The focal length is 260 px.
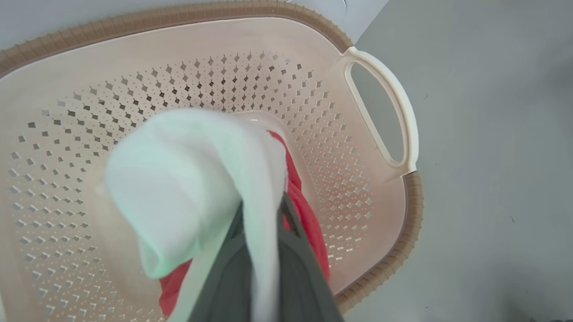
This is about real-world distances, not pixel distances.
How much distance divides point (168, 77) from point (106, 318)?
0.223 meters

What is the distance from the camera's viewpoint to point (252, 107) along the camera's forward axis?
273 millimetres

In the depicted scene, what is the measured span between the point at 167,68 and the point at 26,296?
0.196 metres

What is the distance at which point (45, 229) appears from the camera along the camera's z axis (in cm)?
20.2

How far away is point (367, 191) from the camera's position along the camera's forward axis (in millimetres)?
223

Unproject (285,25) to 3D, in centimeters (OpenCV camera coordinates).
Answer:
(-0.1, -10.9, 20.2)

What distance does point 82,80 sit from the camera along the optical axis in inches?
6.88

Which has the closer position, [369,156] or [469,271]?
[369,156]

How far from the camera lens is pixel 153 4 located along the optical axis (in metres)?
0.145

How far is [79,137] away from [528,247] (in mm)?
607

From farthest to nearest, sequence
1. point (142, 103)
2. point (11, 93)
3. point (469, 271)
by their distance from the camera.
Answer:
point (469, 271)
point (142, 103)
point (11, 93)

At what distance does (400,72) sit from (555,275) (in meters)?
0.404

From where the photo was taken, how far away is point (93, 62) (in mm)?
166

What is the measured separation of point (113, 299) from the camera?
237 mm

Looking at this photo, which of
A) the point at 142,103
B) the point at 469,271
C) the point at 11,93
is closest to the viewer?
the point at 11,93

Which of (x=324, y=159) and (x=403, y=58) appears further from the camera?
(x=403, y=58)

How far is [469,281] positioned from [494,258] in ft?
0.195

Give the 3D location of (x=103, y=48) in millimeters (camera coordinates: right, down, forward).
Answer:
(-121, -75, 160)

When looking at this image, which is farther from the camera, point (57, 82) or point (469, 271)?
point (469, 271)

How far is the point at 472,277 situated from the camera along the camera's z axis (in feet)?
1.216

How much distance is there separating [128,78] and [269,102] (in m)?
0.131

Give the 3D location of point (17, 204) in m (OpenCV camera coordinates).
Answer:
(-0.206, 0.033, 0.181)

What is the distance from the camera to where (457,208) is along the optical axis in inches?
15.48
